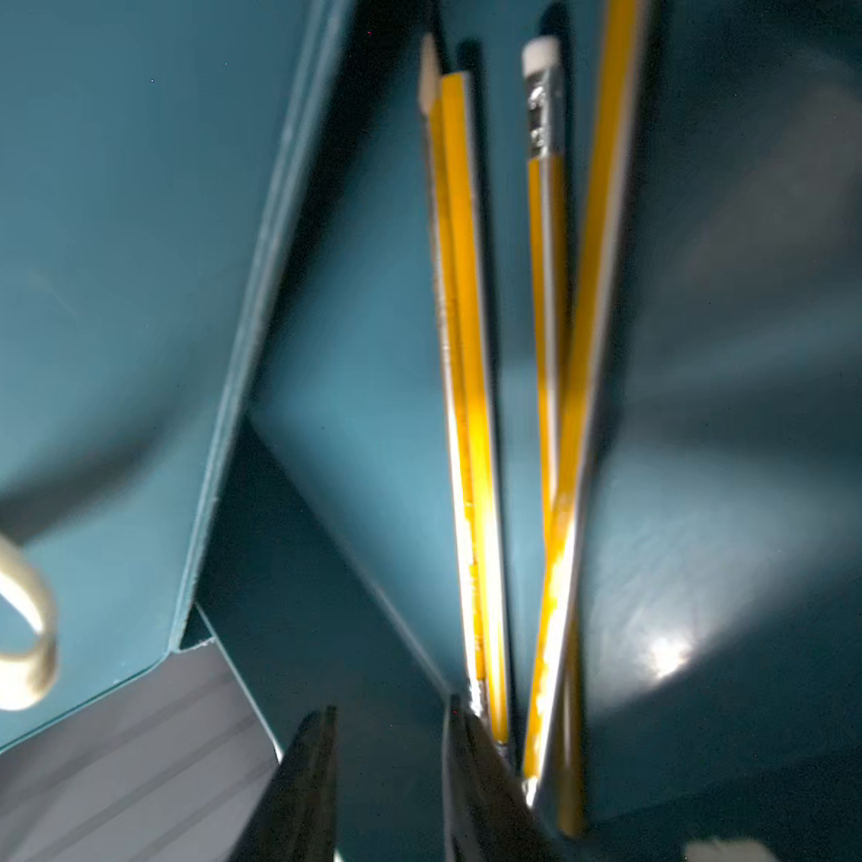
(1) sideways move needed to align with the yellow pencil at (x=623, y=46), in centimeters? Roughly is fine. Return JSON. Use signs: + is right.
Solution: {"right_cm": 4}
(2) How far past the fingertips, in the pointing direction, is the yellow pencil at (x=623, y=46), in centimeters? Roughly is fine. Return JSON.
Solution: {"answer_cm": 4}
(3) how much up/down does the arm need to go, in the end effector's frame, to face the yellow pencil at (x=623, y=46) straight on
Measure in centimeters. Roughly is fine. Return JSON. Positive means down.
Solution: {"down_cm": -11}
